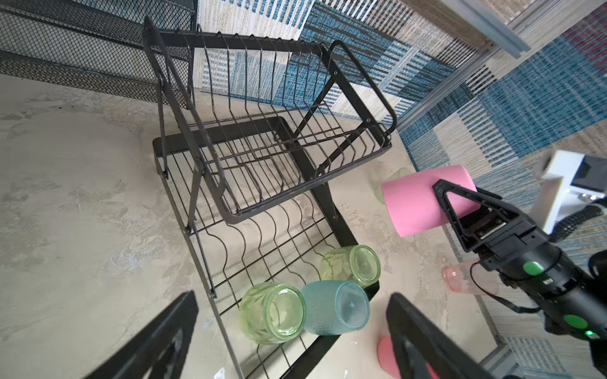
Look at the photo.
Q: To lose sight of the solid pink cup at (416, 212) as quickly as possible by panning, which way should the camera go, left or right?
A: Left
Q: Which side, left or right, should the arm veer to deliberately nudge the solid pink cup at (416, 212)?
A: Right
